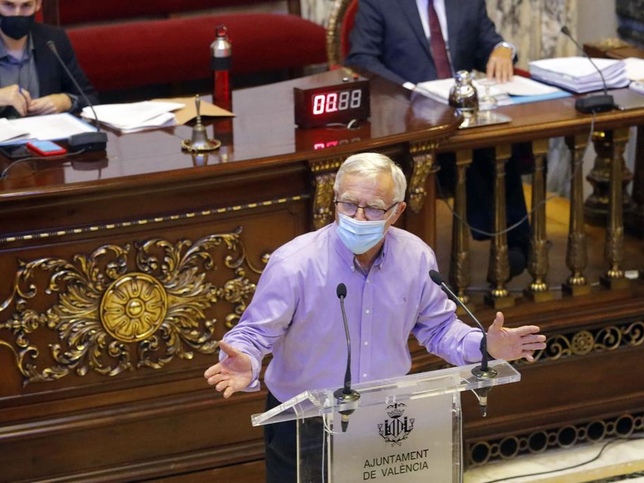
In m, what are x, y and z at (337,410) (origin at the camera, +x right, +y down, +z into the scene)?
(0.03, 0.32, 5.02)

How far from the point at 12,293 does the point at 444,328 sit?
163cm

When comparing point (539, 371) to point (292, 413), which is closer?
point (292, 413)

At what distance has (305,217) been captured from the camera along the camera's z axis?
7.90m

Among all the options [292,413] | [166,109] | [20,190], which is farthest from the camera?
[166,109]

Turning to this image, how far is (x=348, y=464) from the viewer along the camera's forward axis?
516cm

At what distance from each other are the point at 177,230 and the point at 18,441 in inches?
29.1

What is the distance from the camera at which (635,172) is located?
33.6 ft

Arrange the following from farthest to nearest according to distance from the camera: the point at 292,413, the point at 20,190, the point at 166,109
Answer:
the point at 166,109 > the point at 20,190 > the point at 292,413

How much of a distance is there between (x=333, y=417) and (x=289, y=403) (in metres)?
0.12

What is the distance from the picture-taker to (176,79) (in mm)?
11326

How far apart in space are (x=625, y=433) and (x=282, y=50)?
9.73 feet

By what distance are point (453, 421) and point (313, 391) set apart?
0.37 metres

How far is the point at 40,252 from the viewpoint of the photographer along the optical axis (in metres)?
7.31

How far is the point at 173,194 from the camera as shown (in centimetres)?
749

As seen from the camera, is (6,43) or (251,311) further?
(6,43)

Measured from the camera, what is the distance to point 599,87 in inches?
362

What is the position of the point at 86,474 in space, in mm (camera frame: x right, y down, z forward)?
(-672, 664, 7693)

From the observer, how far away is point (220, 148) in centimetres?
776

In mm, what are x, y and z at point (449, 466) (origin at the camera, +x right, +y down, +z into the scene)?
(253, 447, 5354)

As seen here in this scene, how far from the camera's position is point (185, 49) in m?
11.2

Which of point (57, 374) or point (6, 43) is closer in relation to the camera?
point (57, 374)

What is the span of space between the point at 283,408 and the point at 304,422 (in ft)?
0.45
